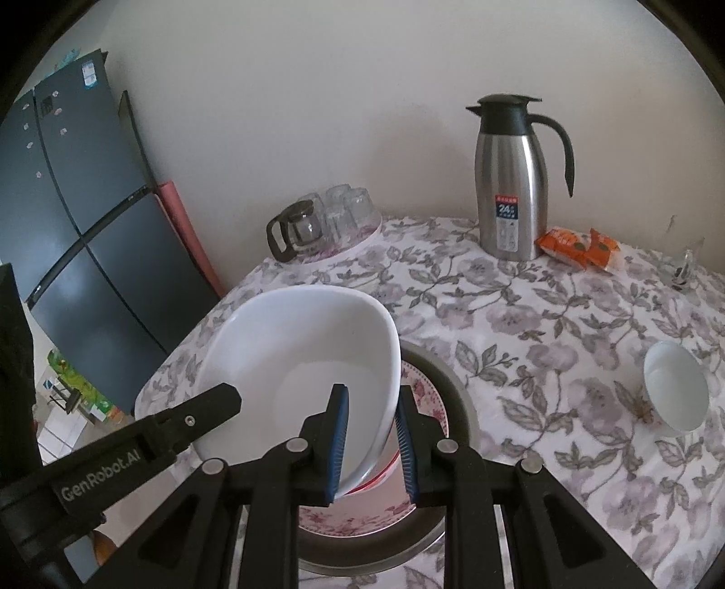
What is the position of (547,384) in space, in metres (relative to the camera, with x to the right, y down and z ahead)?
(0.200, 0.073, 0.258)

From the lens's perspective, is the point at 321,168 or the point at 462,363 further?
the point at 321,168

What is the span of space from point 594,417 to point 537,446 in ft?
0.253

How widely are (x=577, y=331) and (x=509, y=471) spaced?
32.2 centimetres

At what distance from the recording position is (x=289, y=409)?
0.161 metres

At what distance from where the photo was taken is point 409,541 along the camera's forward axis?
0.489ft

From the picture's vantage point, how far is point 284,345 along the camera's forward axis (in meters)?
0.174

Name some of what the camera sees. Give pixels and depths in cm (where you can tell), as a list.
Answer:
- small white bowl (675,390)
- steel thermos jug (512,181): 34.1 cm
- dark fridge (91,218)
- floral tablecloth (544,317): 32.3 cm
- pink-flowered plate (422,390): 24.5 cm
- large white square bowl (304,349): 17.5 cm

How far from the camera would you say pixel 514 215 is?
367mm

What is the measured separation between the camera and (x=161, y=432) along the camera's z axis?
73mm

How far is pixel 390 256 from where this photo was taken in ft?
1.724

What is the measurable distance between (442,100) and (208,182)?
3.245ft

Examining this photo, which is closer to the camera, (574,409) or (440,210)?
(574,409)

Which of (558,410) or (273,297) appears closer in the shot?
(273,297)

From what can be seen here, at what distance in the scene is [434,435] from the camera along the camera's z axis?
0.088m

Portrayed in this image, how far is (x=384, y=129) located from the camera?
0.528m

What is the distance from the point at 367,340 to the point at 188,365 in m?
0.468

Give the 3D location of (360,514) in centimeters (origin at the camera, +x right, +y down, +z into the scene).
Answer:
(-0.6, 16.1, 18.8)
